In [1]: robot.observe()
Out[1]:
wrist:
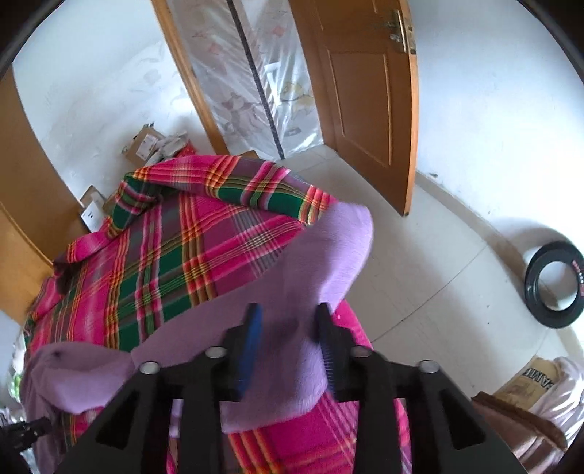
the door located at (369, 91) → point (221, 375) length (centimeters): 116.9
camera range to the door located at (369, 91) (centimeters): 82.6
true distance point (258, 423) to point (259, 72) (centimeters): 172.2
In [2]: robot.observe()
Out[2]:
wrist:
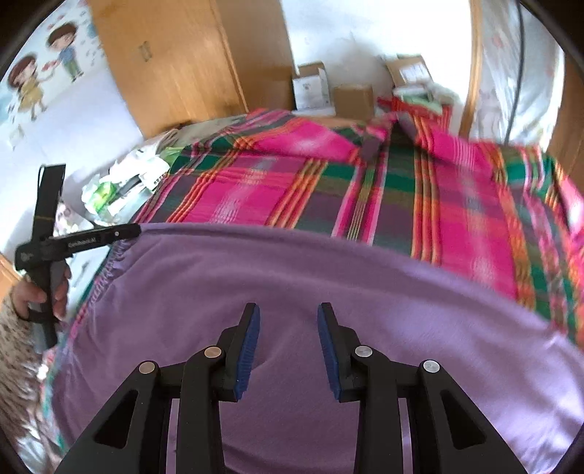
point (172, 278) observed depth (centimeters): 20.0
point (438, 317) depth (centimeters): 13.9
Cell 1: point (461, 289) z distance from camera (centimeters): 75.4
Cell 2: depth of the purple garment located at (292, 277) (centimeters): 18.1
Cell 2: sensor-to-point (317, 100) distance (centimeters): 97.6
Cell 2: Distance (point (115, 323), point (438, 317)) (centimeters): 30.2
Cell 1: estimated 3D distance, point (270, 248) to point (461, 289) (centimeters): 94.2
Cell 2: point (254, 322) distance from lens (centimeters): 10.3
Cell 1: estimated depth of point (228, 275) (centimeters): 20.6
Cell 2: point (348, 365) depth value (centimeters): 7.2
